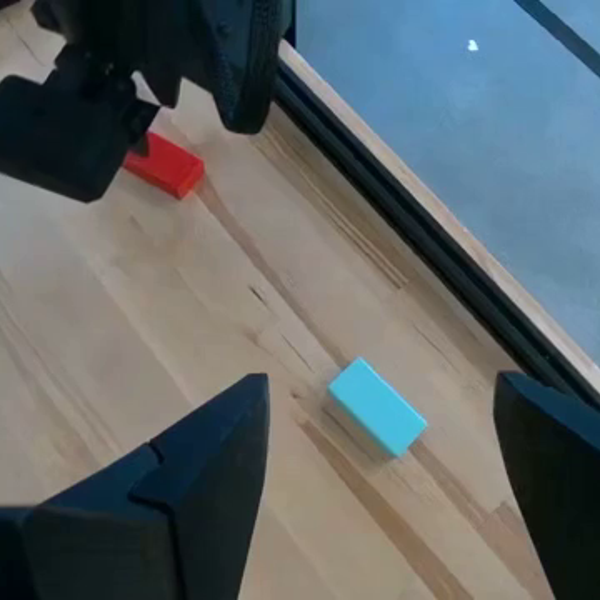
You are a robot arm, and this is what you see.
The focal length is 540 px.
For the red block at pixel (x=172, y=169), what's the left/right correction for the gripper? Round it. Spell it out. Answer: thirteen centimetres to the left
How far in the gripper's pointing direction does the small light blue block at pixel (x=377, y=407) lie beyond the fingertips? Round it. Spell it out. Answer: nineteen centimetres
Depth of the red block at pixel (x=172, y=169) from the viewer? Round it. Spell it out. Answer: thirty-eight centimetres
